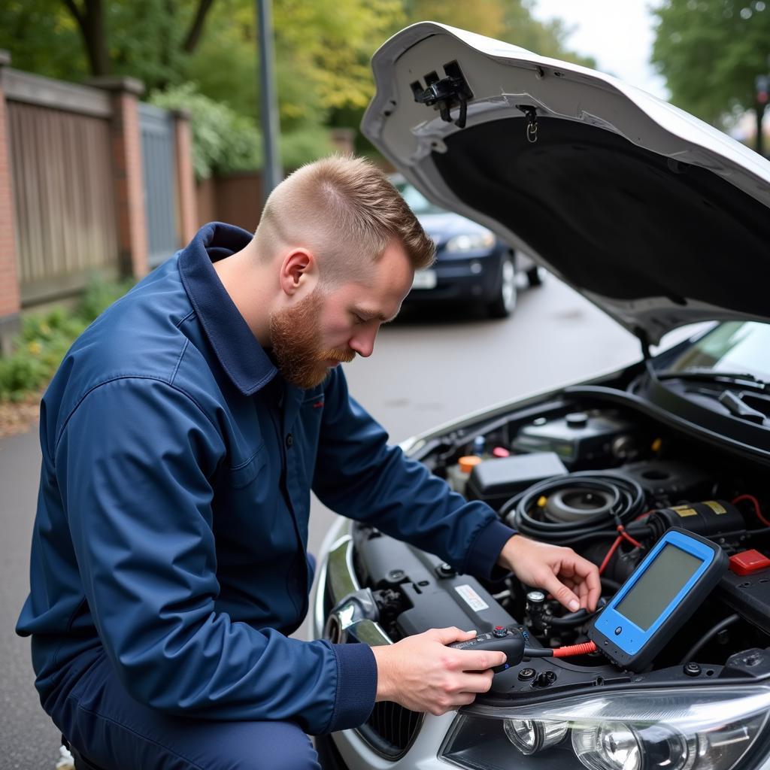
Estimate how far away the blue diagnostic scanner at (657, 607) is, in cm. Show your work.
Opposite edges: (705, 538), (608, 659)
True size ≈ 31.6 cm
Size in the image = sqrt((705 - 608)^2 + (659 - 538)^2) = 155 px
Focal length ≈ 860 px
Distance from the camera = focal length * true size / size in the image = 860 * 31.6 / 155 = 175.3 cm
